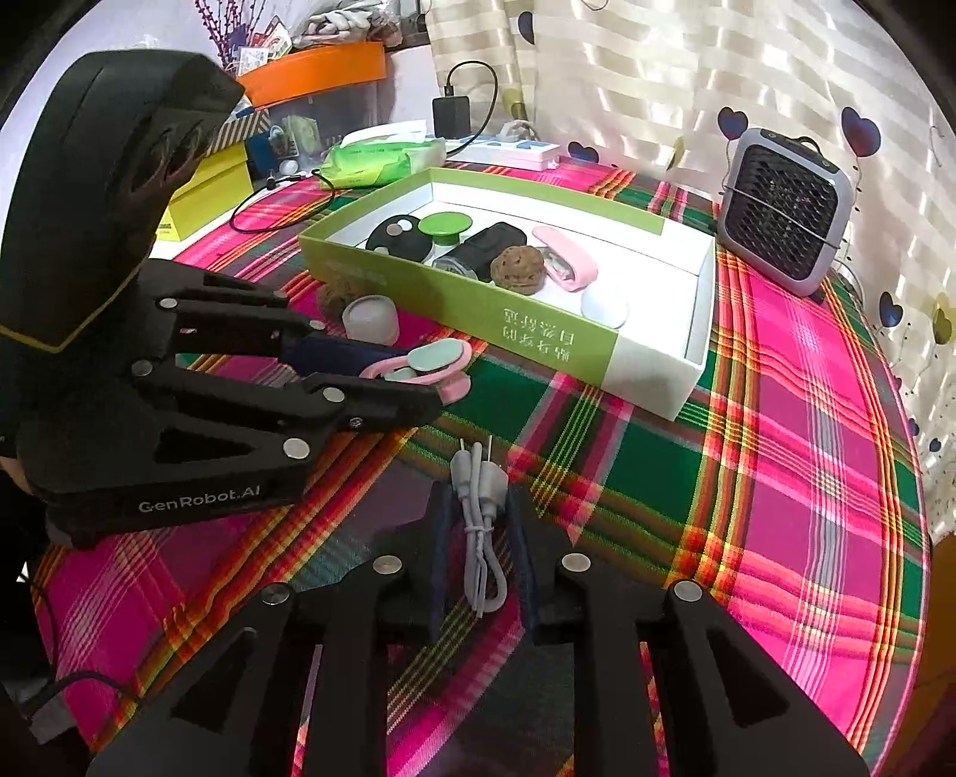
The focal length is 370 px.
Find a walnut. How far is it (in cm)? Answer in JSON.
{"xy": [519, 265], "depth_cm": 18.3}
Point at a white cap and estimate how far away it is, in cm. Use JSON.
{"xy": [370, 319], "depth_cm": 16.9}
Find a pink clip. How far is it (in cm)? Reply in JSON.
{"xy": [582, 268], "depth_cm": 19.3}
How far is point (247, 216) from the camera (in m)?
0.347
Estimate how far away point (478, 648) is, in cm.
9.7
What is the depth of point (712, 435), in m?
0.141
